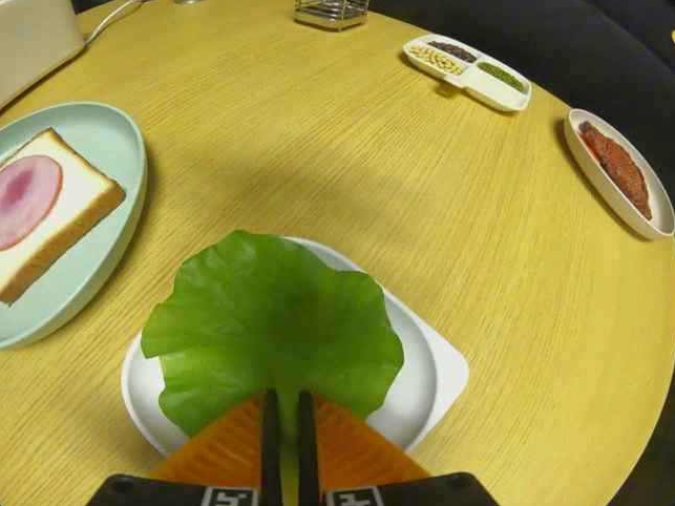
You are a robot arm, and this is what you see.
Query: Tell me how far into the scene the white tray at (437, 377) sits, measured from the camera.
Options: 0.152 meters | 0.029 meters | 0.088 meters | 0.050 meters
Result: 0.152 meters
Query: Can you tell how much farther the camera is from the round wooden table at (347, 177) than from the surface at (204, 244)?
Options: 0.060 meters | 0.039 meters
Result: 0.039 meters
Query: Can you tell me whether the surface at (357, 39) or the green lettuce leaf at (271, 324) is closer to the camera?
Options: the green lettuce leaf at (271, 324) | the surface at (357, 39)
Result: the green lettuce leaf at (271, 324)
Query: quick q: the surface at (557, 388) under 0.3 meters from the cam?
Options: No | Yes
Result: Yes
